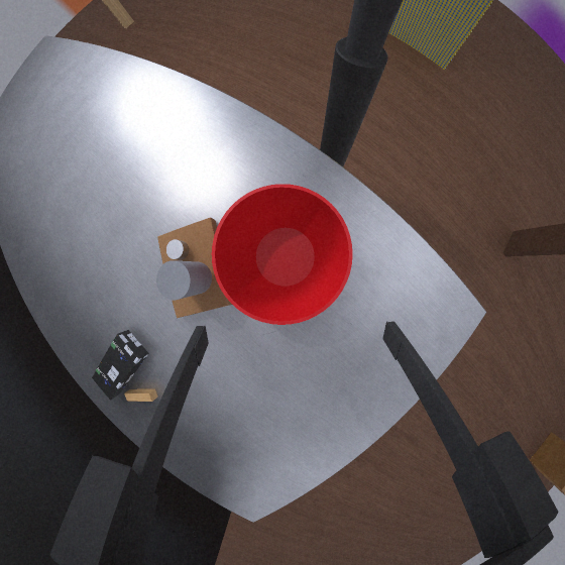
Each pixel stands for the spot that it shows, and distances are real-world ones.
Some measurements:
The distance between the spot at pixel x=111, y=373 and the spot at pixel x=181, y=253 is 0.235 m.
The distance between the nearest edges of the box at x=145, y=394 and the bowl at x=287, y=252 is 0.227 m.
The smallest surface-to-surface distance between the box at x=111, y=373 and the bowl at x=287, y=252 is 0.187 m.
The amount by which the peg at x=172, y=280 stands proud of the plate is 0.066 m.
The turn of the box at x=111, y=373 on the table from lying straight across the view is 47°.
